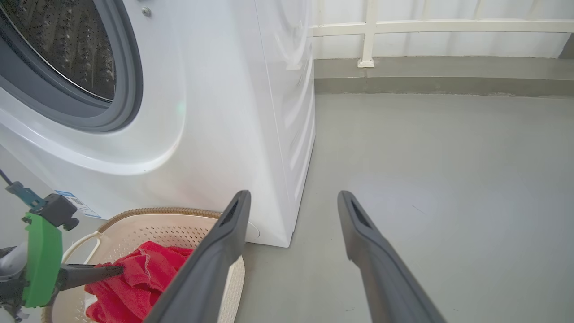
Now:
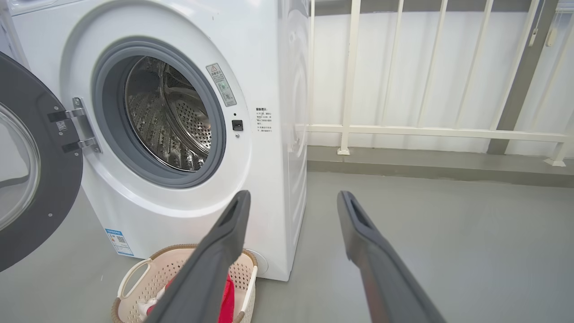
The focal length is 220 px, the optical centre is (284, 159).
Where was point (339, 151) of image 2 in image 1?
[360, 63]
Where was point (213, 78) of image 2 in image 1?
out of view
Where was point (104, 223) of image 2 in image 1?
[48, 183]
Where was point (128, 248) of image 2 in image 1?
[90, 210]
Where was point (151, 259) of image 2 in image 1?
[100, 232]
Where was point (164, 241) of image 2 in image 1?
[122, 202]
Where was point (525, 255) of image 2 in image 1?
out of view
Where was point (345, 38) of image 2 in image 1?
out of view
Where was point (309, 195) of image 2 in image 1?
[318, 125]
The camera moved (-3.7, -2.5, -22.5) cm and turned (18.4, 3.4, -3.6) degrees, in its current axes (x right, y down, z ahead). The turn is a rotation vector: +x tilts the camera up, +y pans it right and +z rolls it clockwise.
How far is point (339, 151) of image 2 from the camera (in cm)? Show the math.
Match in image 1: (360, 63)
Lens distortion: small
Without the rotation = (360, 63) rotated by (-18.4, -3.4, 3.6) degrees = (344, 144)
Parallax in y = 144 - 151 = -7 px, too small to triangulate
Depth ~ 119.0 cm
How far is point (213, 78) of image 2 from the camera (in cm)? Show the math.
Match in image 1: out of view, so can't triangulate
Depth ~ 41.0 cm
